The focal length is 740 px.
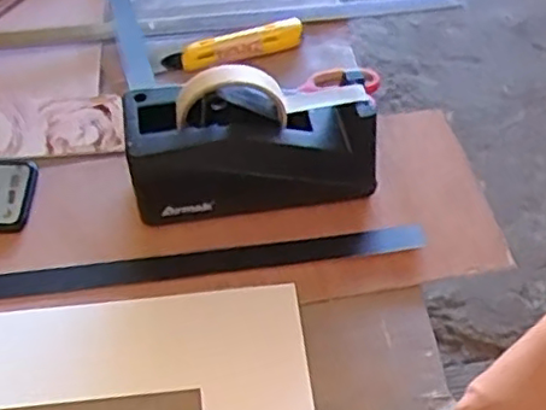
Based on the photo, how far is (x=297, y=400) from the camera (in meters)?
0.54

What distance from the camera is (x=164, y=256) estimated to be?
23.85 inches

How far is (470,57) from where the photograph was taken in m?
1.90

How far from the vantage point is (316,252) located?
1.981ft

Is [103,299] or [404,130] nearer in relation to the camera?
[103,299]

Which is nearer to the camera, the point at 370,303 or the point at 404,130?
the point at 370,303

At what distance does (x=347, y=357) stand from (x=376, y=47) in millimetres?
1354

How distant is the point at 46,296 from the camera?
0.58m

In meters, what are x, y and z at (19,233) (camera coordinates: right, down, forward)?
(-0.214, 0.024, 0.616)

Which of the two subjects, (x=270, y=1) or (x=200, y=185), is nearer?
(x=200, y=185)

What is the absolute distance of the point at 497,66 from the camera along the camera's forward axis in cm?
189.9

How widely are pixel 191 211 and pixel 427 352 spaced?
0.22 metres

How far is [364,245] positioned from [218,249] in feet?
0.39

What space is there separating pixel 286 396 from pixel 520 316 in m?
0.99

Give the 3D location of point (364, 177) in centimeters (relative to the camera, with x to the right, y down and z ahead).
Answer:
(7.5, -2.2, 61.2)

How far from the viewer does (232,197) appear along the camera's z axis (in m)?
0.61

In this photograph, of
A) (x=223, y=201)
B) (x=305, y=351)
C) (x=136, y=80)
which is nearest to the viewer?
(x=305, y=351)

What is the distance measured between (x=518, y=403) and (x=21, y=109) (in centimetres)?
53.2

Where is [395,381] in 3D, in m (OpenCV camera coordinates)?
(0.091, 0.130, 0.546)

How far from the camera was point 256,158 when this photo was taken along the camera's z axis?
581 mm

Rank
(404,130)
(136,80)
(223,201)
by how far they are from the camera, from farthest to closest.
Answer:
1. (136,80)
2. (404,130)
3. (223,201)

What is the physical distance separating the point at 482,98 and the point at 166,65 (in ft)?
3.96

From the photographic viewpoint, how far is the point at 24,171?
0.65 m
